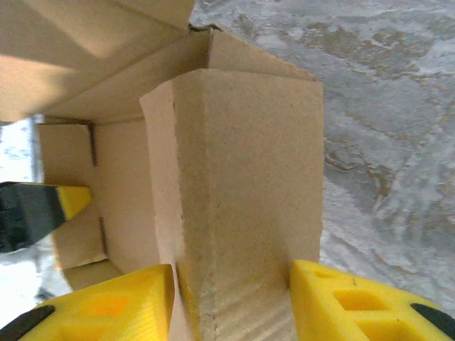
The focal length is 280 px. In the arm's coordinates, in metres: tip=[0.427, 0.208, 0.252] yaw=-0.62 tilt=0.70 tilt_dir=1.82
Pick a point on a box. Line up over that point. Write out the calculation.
Box: at (190, 131)
Spot straight below the gripper: (231, 275)
Gap right in the image ≈ 0.003 m
Gap up in the image ≈ 0.046 m
Image right, in the arm's axes = (cos(yaw), sin(yaw)) = (cos(-0.62), sin(-0.62)) = (0.814, -0.581)
Image up, in the arm's axes = (-sin(yaw), cos(yaw)) = (0.581, 0.814)
Move = gap right × image right + gap up × image up = 0.003 × (0.814, -0.581) + 0.046 × (0.581, 0.814) = (0.029, 0.036) m
Target = tip + move = (0.427, 0.208) + (0.029, 0.036) = (0.456, 0.244) m
Length of the move = √(0.029² + 0.036²) = 0.046 m
Lined up to begin with (within 0.02 m)? 0.046 ≥ 0.02, so no
